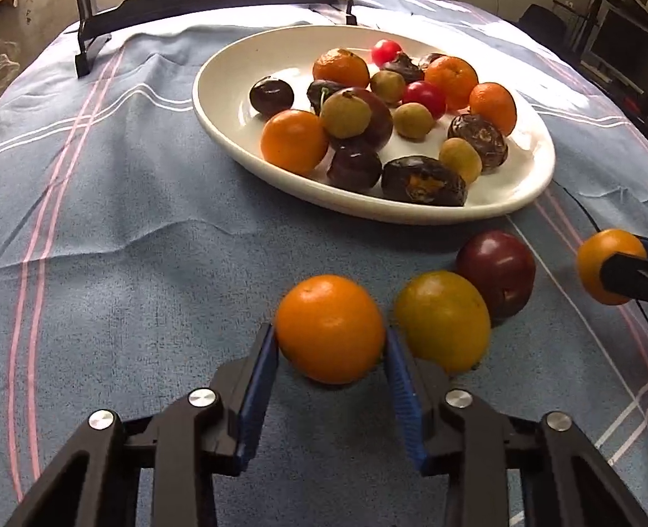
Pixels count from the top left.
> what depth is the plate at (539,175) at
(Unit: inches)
7
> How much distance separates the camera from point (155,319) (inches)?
5
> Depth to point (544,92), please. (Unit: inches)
14
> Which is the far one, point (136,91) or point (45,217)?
point (136,91)
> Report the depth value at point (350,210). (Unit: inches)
6
